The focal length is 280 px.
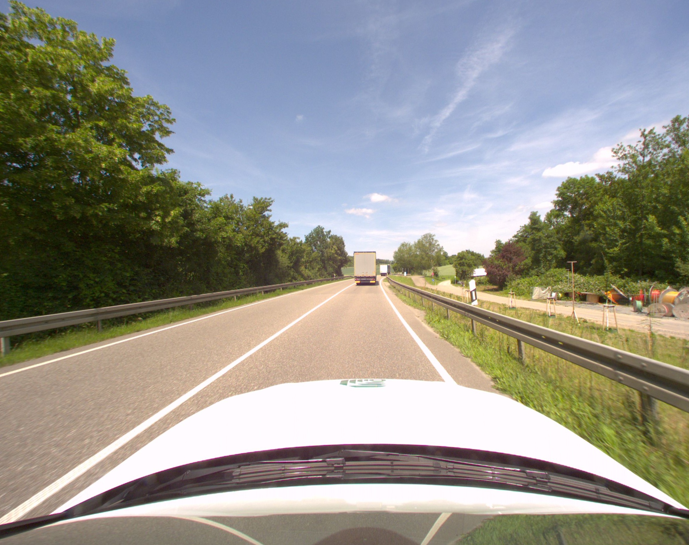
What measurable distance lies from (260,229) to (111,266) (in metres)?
12.9

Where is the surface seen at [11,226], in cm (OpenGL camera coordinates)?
(-924, 126, -837)

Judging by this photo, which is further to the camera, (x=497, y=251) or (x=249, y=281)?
(x=497, y=251)

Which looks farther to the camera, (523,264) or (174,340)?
(523,264)

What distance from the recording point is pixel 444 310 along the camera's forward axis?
921 centimetres

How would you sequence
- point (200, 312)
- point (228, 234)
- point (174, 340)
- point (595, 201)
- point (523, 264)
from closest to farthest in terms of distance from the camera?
point (174, 340) < point (200, 312) < point (228, 234) < point (595, 201) < point (523, 264)

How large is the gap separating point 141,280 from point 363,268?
22193 mm

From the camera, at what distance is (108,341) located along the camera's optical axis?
712 centimetres

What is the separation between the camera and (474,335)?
582cm

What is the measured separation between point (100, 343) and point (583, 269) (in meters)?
58.9

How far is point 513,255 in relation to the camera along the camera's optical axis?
5012 centimetres

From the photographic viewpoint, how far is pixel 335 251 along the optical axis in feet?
214

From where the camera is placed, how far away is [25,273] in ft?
29.5

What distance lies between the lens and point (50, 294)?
9.24 meters

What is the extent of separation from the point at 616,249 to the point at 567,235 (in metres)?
25.5

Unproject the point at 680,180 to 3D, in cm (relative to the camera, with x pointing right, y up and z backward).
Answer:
(3439, 921, -2705)

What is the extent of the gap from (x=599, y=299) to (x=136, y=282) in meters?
45.1

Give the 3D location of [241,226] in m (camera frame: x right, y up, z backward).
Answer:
(-8.23, 3.65, -23.15)

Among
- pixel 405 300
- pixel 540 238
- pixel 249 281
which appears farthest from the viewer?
pixel 540 238

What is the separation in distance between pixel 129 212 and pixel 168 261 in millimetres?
4595

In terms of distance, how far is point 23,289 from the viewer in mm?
8881

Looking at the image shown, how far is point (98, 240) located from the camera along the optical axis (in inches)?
445

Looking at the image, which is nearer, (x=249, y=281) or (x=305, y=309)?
(x=305, y=309)
